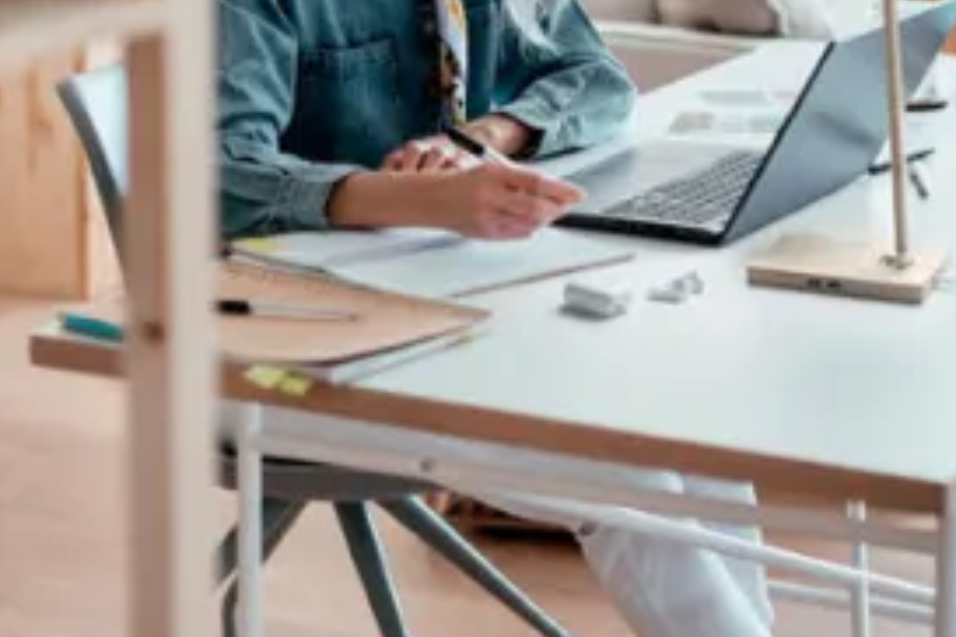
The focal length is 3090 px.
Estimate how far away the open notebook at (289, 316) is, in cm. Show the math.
Edge pixels: (58, 316), (481, 321)
True size ≈ 32.1 cm
Apparent size = √((481 - 58)² + (321 - 316)²) = 423 px
Depth = focal length · true size / apparent size = 3090 · 32.1 / 423 = 234.5 cm
